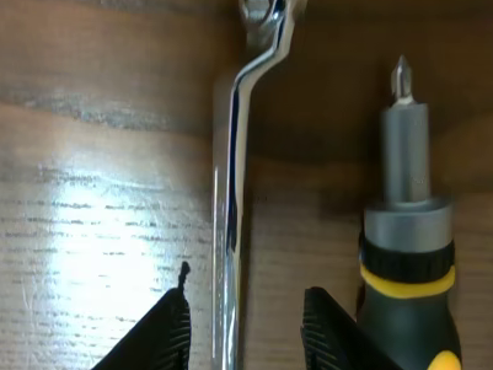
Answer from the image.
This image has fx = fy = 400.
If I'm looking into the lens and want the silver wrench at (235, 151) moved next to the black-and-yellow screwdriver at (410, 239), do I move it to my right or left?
left
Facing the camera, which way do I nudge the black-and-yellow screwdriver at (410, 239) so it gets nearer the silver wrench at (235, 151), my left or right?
right
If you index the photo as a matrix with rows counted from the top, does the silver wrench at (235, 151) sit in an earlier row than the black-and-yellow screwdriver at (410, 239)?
yes
